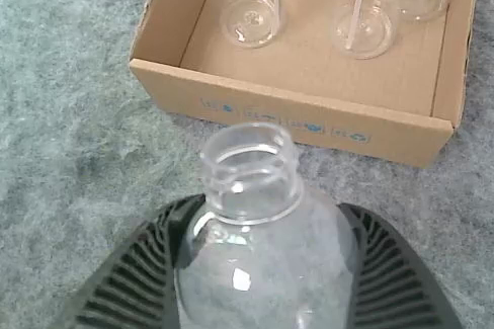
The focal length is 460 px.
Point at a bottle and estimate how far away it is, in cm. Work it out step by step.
Location: (267, 253)
Opposite edges: (179, 251), (355, 251)
Size in pixels = 355 − 179 = 176 px
Actual size ≈ 4.4 cm
Distance = focal length × actual size / size in pixels = 460 × 4.4 / 176 = 11.5 cm
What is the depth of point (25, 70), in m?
0.29
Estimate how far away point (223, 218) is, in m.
0.11
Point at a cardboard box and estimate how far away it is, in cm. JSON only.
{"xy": [175, 48], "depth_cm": 27.4}
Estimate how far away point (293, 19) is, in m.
0.29
